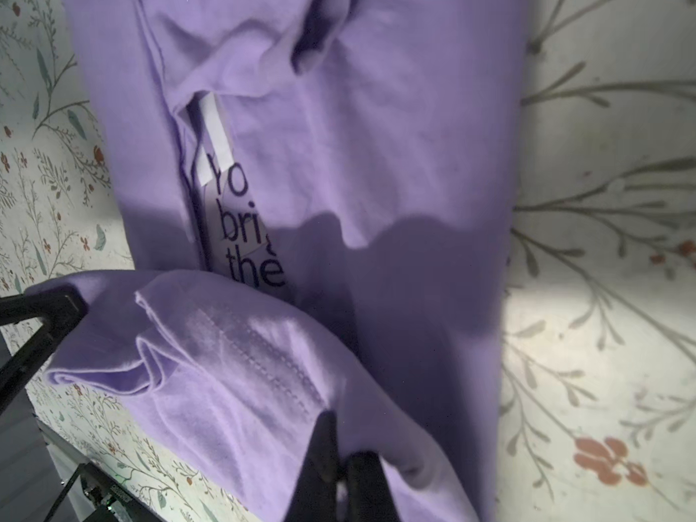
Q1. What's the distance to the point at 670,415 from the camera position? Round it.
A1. About 10 centimeters

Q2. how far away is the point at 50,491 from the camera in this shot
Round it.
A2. About 63 centimeters

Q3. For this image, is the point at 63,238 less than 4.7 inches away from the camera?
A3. No

